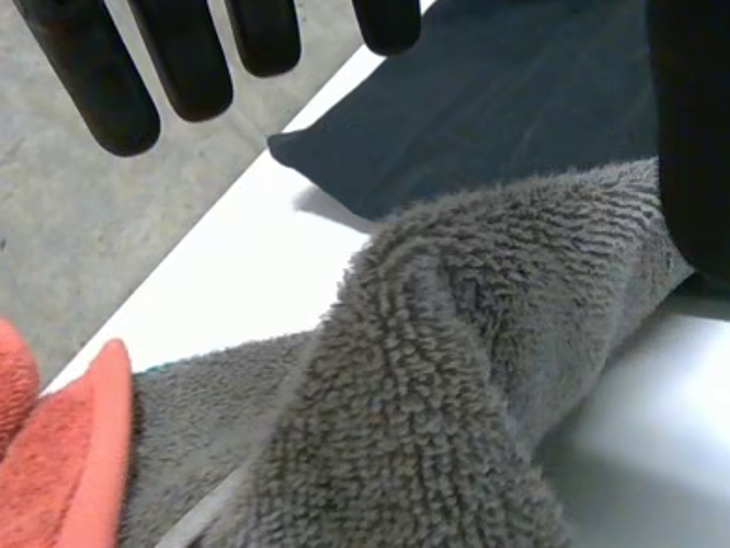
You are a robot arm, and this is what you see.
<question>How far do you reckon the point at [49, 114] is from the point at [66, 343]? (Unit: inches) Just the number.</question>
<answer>7.5</answer>
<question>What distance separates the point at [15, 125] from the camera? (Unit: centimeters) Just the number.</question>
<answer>56.1</answer>
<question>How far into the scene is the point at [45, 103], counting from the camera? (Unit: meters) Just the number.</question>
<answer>0.568</answer>
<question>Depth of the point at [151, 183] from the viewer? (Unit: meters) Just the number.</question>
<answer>0.621</answer>
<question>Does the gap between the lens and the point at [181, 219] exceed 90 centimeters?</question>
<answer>No</answer>
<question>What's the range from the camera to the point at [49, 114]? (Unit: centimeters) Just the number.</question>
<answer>57.2</answer>
